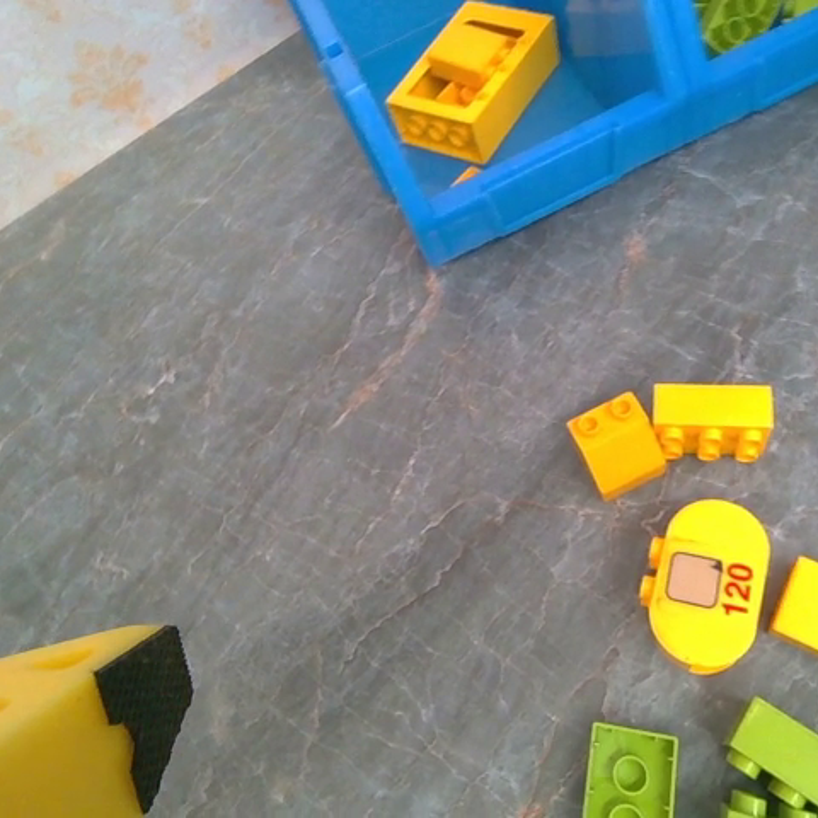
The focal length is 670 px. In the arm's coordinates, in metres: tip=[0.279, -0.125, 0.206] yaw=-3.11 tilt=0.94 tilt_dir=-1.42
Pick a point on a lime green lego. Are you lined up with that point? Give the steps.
Lime green lego: at (631, 762)
Spot straight below the gripper: (598, 720)
Offset right in the picture ~ 0.011 m
Offset up in the picture ~ -0.014 m
Picture right, in the arm's axes = (cos(yaw), sin(yaw)) = (cos(-3.11), sin(-3.11)) = (-1.000, -0.032)
Picture up, in the arm's axes = (-sin(yaw), cos(yaw)) = (0.032, -1.000)
Move = offset right * picture right + offset up * picture up = 0.011 * (-1.000, -0.032) + (-0.014) * (0.032, -1.000) = (-0.011, 0.014) m
Target = tip + move = (0.279, -0.125) + (-0.011, 0.014) = (0.268, -0.111) m
Length of the move = sqrt((-0.011)**2 + 0.014**2) = 0.018 m
Lined up (within 0.02 m)? 0.018 < 0.02, so yes
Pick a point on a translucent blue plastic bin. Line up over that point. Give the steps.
Translucent blue plastic bin: at (634, 92)
Spot straight below the gripper: (598, 720)
Offset right in the picture ~ 0.041 m
Offset up in the picture ~ 0.301 m
Picture right, in the arm's axes = (cos(yaw), sin(yaw)) = (cos(-3.11), sin(-3.11)) = (-1.000, -0.032)
Picture up, in the arm's axes = (-sin(yaw), cos(yaw)) = (0.032, -1.000)
Move = offset right * picture right + offset up * picture up = 0.041 * (-1.000, -0.032) + 0.301 * (0.032, -1.000) = (-0.031, -0.302) m
Target = tip + move = (0.279, -0.125) + (-0.031, -0.302) = (0.248, -0.427) m
Length of the move = sqrt((-0.031)**2 + (-0.302)**2) = 0.304 m
Lined up to begin with (within 0.02 m)? 0.304 >= 0.02, so no
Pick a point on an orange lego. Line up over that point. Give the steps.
Orange lego: at (616, 438)
Spot straight below the gripper: (598, 720)
Offset right in the picture ~ 0.015 m
Offset up in the picture ~ 0.110 m
Picture right, in the arm's axes = (cos(yaw), sin(yaw)) = (cos(-3.11), sin(-3.11)) = (-1.000, -0.032)
Picture up, in the arm's axes = (-sin(yaw), cos(yaw)) = (0.032, -1.000)
Move = offset right * picture right + offset up * picture up = 0.015 * (-1.000, -0.032) + 0.110 * (0.032, -1.000) = (-0.011, -0.110) m
Target = tip + move = (0.279, -0.125) + (-0.011, -0.110) = (0.268, -0.235) m
Length of the move = sqrt((-0.011)**2 + (-0.110)**2) = 0.111 m
Lined up to begin with (within 0.02 m)? 0.111 >= 0.02, so no
